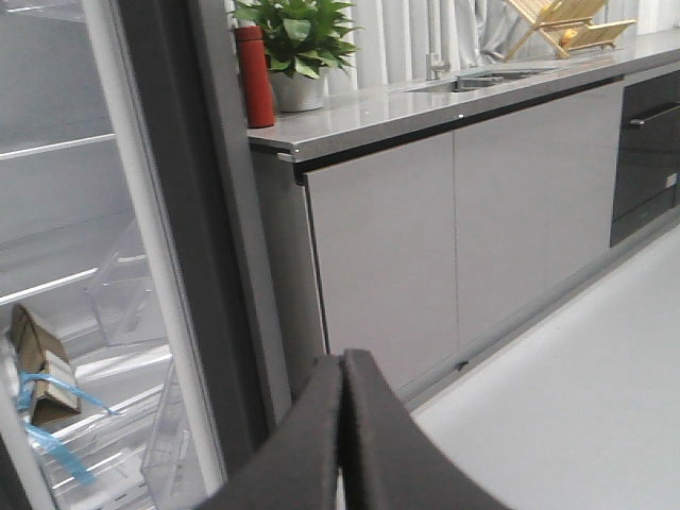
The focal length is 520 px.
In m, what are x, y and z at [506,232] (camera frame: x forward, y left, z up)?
(1.719, -0.534, 0.039)

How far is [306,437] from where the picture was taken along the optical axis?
79 mm

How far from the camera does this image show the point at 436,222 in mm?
1468

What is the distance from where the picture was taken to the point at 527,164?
5.743ft

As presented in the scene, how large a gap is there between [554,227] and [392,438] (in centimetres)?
202.5

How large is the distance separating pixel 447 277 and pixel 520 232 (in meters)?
0.406

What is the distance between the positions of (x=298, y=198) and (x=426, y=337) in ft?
2.040

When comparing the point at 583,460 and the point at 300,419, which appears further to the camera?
the point at 583,460

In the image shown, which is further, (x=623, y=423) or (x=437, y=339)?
(x=437, y=339)

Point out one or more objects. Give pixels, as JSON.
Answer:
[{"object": "plant", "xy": [292, 41]}, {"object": "red bottle", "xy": [253, 73]}]

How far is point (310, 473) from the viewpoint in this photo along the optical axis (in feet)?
0.229

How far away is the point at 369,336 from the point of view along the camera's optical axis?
133.6cm

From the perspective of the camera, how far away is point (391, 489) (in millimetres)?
65

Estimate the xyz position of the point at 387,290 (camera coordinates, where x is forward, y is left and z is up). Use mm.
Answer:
(1362, -113, -122)

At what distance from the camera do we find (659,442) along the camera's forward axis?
1.037 meters

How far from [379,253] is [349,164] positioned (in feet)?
0.849

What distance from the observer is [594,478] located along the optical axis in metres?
1.004

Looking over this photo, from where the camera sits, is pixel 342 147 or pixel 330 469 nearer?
pixel 330 469
